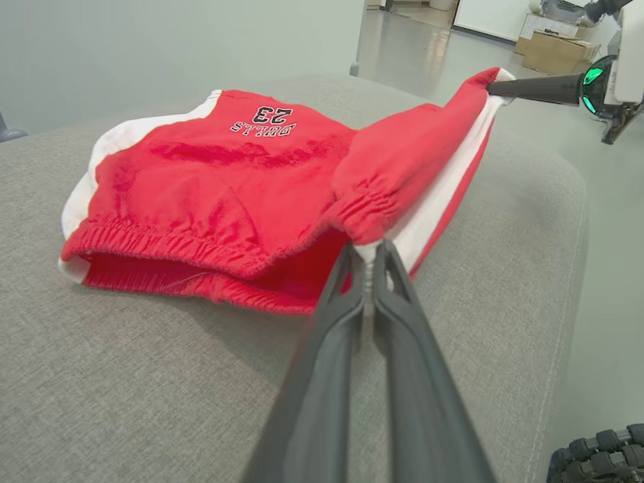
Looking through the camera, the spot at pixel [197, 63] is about 772mm away.
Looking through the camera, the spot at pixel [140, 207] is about 219mm away.
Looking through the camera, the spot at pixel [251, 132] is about 335mm away.
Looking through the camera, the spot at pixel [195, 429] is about 157mm away.
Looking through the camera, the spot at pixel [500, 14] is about 3350mm away.
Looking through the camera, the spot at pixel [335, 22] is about 1031mm away.
